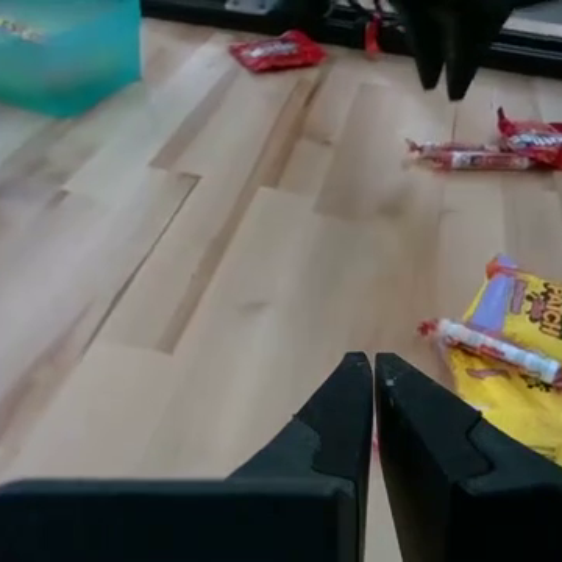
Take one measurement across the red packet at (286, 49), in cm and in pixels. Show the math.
Real size ~ 8.9 cm
Edge pixels: (235, 56), (319, 45)
Apparent size = sqrt((319 - 235)**2 + (56 - 45)**2) = 85 px
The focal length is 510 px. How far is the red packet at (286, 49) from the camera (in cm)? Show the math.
Depth = focal length * real size / apparent size = 510 * 8.9 / 85 = 53.4 cm
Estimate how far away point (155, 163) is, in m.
0.378
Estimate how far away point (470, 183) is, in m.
0.387
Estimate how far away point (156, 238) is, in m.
0.322
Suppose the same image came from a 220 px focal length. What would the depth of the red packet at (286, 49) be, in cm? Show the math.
Depth = focal length * real size / apparent size = 220 * 8.9 / 85 = 23.0 cm
